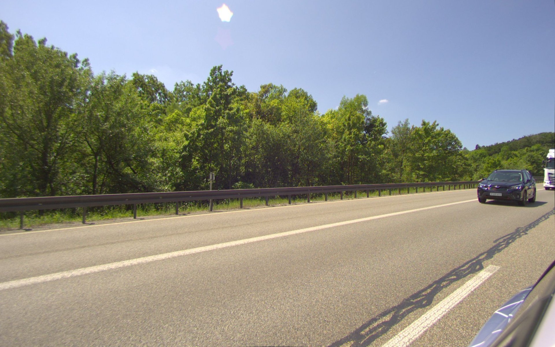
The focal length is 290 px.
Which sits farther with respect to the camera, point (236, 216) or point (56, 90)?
point (56, 90)

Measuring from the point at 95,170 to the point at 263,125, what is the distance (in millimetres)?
12267

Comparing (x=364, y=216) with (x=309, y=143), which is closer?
(x=364, y=216)

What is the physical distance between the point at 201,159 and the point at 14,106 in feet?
39.3

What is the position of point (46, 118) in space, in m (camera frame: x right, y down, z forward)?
(-8.43, -1.85, 10.63)

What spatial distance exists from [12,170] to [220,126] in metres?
9.59

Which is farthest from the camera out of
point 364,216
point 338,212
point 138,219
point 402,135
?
point 402,135

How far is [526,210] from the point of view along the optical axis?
11.3 metres

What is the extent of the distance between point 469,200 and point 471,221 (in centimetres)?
765

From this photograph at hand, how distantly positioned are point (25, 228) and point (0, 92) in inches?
216

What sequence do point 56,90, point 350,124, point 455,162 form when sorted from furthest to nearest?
1. point 455,162
2. point 350,124
3. point 56,90

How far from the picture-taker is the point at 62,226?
7542 millimetres

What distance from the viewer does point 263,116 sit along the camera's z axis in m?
26.4

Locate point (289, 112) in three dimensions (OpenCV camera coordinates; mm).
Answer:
(1488, -5360, 27872)

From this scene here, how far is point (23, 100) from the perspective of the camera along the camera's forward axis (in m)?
11.6

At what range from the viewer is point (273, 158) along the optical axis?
74.0 ft

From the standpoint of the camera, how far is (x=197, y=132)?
1817cm

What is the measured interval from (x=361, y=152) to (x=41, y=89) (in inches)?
951

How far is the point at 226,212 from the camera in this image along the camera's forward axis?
32.7 feet

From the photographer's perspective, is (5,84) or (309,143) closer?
(5,84)

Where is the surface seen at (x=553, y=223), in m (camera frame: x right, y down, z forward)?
(8.34, 1.53, 8.55)

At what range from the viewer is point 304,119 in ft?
76.5

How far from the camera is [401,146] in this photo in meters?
39.8
